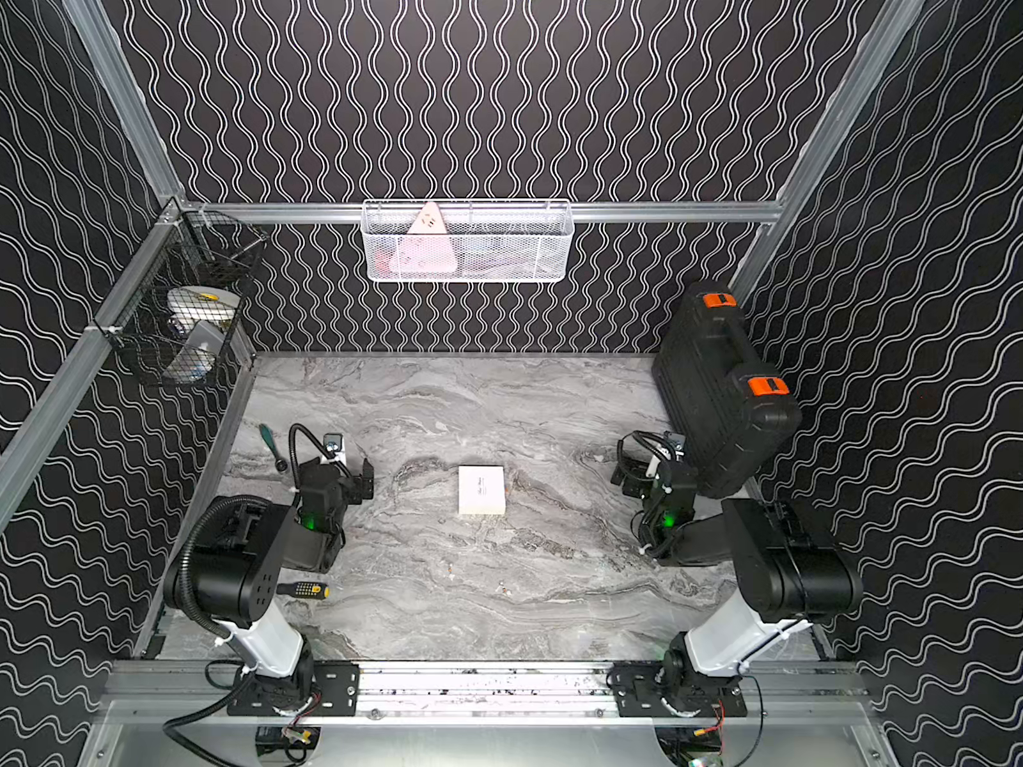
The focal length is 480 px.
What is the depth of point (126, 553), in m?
0.81
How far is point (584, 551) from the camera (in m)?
0.91
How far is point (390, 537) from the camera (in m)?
0.93
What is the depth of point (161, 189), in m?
0.90
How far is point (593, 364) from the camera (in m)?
1.22
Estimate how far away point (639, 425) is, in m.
1.10
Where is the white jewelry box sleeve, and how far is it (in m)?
(482, 489), 0.948 m
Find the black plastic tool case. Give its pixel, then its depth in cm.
(710, 379), 91.6 cm
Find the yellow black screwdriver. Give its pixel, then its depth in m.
(281, 588), 0.837 m
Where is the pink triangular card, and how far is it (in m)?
(431, 247), 0.878 m
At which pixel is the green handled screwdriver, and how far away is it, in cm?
(281, 464), 100.7 cm
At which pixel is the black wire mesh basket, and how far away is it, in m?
(181, 319), 0.839 m
